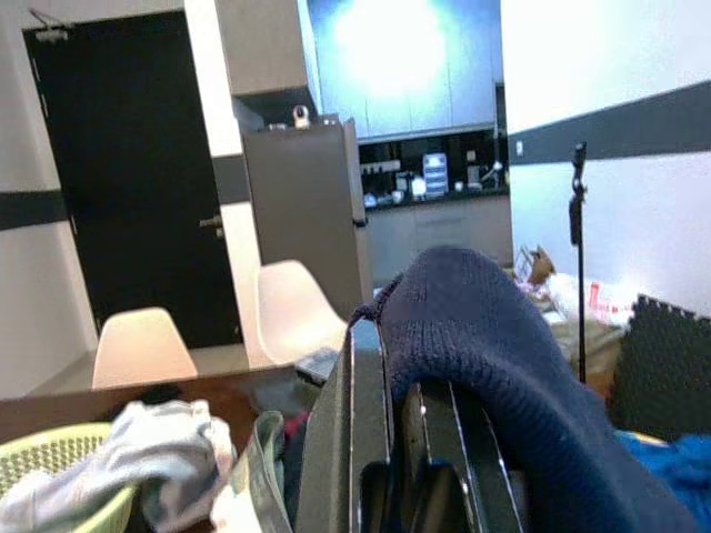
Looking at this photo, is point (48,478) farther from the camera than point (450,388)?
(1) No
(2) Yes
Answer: 2
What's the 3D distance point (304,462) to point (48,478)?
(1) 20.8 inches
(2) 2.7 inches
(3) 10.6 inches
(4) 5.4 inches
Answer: 1
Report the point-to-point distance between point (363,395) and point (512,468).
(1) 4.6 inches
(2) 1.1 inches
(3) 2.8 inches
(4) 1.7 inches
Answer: 2
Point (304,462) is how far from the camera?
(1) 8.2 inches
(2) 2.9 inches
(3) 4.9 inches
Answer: 2
